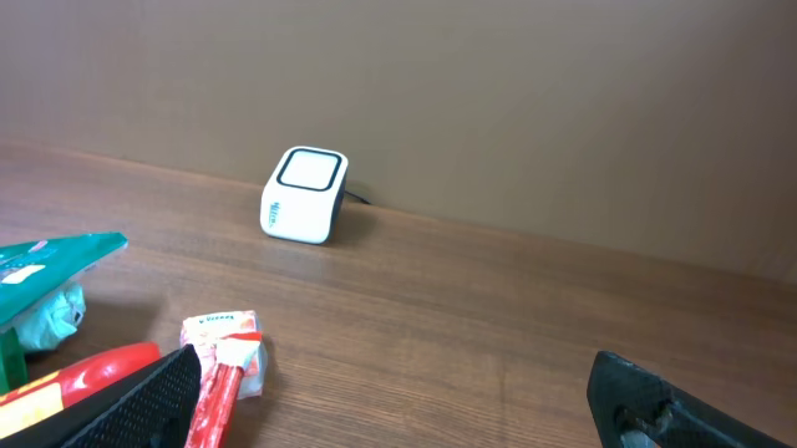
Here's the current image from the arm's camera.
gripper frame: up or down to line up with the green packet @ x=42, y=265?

To aim directly at the green packet @ x=42, y=265, the end effector must shift, in its own frame, down.

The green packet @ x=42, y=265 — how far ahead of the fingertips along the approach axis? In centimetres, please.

The green packet @ x=42, y=265 lies ahead of the gripper tips, along the gripper axis, by 17.3 centimetres.

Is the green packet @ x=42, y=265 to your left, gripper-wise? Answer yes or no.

yes

